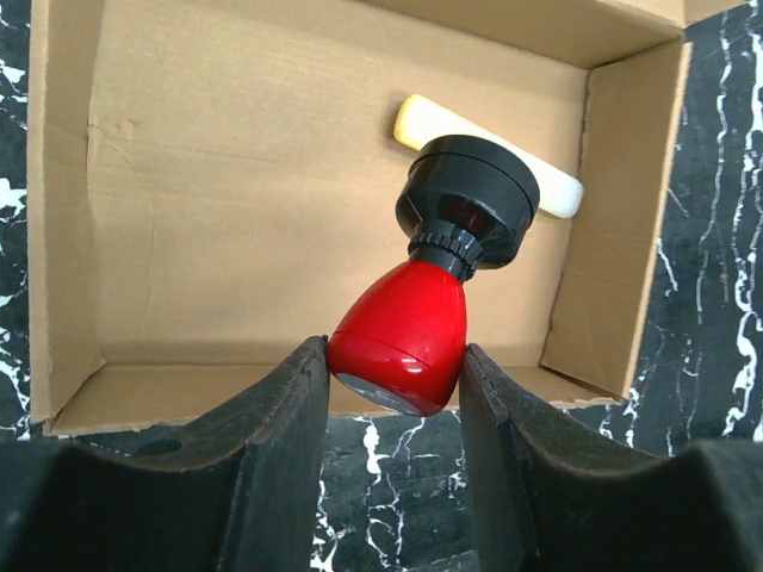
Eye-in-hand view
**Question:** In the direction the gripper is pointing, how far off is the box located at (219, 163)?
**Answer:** Around 0.108m

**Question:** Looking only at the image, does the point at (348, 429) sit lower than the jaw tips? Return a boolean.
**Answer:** True

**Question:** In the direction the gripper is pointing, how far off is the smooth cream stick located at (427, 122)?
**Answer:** Around 0.136m

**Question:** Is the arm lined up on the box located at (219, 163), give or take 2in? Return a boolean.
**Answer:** False

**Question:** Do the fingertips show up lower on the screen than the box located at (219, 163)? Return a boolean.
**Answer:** True

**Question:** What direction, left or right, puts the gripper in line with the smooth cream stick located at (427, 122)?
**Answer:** Right

